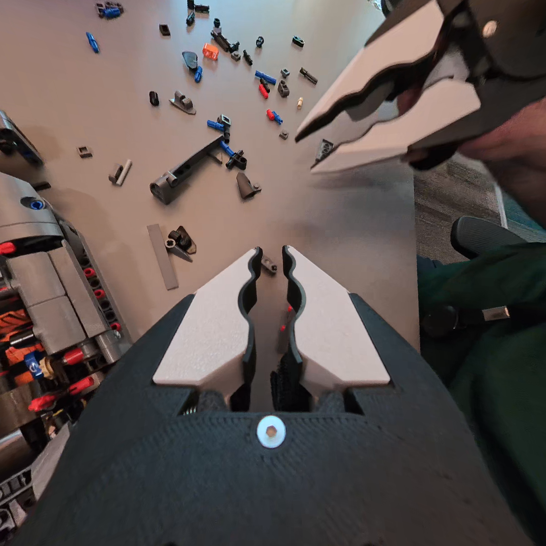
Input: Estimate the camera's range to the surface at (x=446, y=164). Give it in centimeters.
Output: 158.4 centimeters, roughly.
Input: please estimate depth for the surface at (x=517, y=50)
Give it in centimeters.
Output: It's about 12.2 centimeters away.
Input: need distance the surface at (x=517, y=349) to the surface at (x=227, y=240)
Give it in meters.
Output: Looks like 0.227 meters.
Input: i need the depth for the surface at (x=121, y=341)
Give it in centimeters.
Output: Roughly 14.1 centimeters.
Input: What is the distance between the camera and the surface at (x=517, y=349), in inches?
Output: Maybe 6.4 inches.
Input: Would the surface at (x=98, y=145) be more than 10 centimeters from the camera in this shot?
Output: Yep
